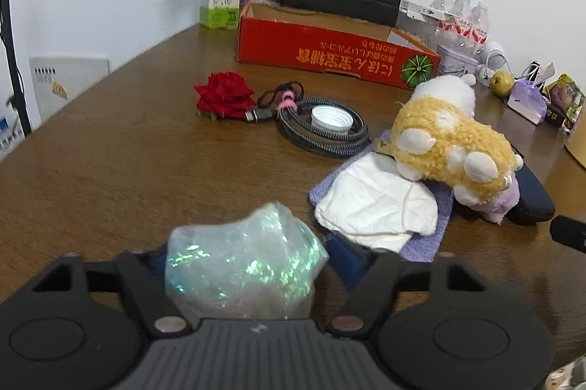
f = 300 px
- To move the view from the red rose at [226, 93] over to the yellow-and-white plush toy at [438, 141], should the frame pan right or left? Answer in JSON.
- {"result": "right"}
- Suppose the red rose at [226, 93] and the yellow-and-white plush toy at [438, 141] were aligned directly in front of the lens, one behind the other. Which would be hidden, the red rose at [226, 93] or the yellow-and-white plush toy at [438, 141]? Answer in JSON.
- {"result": "the red rose"}
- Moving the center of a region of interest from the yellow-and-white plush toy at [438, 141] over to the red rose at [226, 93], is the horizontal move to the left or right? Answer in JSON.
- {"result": "left"}
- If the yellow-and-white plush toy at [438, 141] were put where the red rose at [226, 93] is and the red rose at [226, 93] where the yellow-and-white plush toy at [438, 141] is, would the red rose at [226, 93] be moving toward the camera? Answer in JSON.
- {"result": "yes"}
